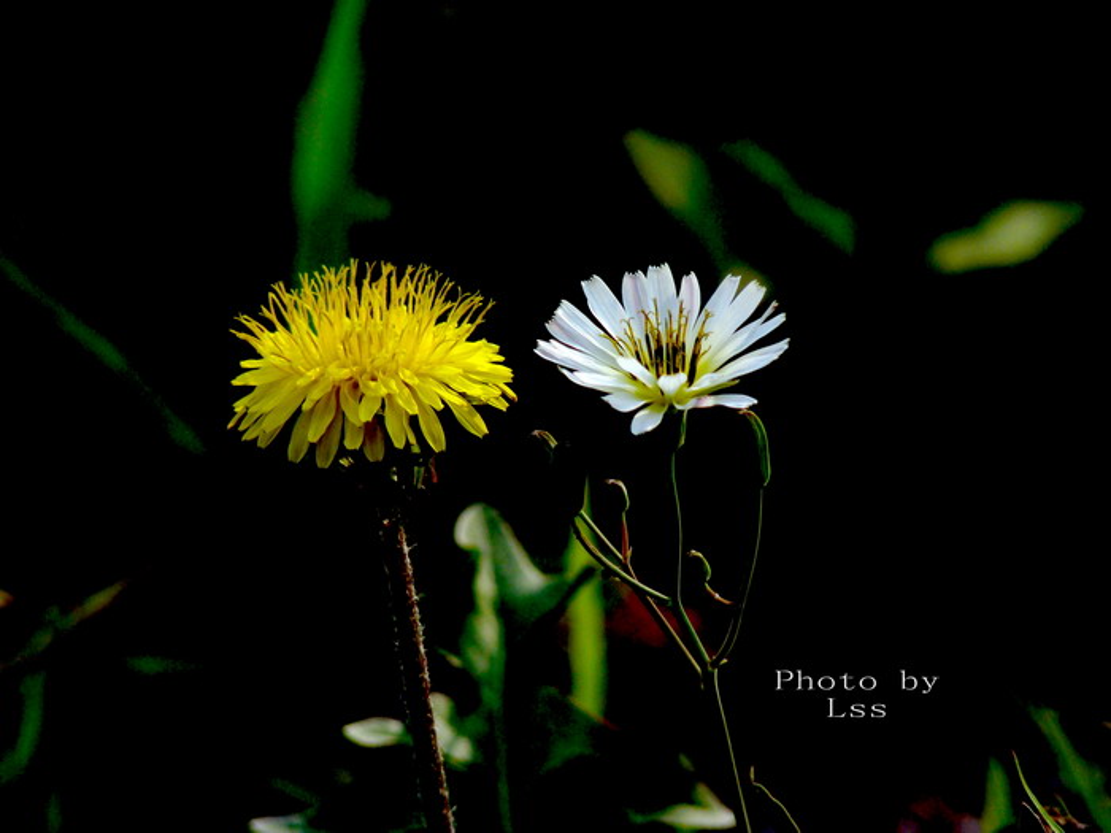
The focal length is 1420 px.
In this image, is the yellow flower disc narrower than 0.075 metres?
yes
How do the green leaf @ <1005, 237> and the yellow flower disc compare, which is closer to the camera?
the yellow flower disc
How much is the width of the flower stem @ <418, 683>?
0.004 metres
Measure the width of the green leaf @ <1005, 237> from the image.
0.010 metres
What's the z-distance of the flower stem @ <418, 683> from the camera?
0.174 metres
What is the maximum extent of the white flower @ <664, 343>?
0.032 metres
